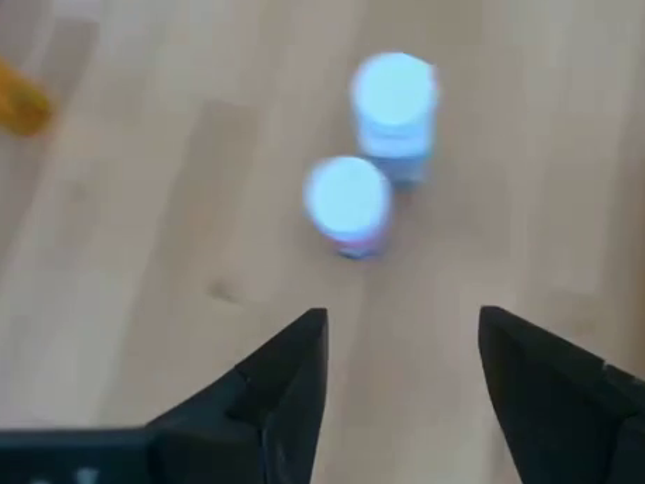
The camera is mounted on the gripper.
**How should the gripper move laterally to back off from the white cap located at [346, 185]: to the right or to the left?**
Right

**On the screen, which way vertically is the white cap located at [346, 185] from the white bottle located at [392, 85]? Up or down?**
Down

